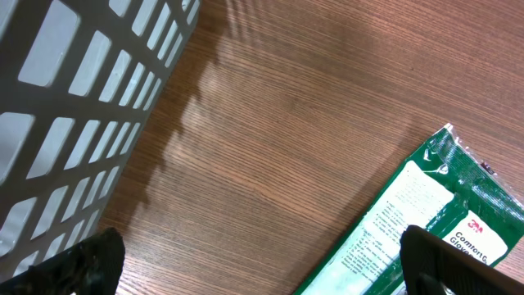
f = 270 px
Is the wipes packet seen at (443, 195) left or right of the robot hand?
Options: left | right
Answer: right
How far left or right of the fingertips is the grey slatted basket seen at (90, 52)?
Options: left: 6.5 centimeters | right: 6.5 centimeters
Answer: left: 6.5 centimeters
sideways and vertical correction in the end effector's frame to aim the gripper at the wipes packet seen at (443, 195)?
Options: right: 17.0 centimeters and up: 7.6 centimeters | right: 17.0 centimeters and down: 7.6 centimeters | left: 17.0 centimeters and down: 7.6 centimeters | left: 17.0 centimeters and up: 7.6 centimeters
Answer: right: 17.0 centimeters and down: 7.6 centimeters
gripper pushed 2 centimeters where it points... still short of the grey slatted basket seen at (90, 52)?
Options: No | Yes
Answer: Yes
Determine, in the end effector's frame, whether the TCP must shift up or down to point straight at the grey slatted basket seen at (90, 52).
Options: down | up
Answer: up
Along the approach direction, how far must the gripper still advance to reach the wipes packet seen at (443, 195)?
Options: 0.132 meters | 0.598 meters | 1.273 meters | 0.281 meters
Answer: 0.132 meters
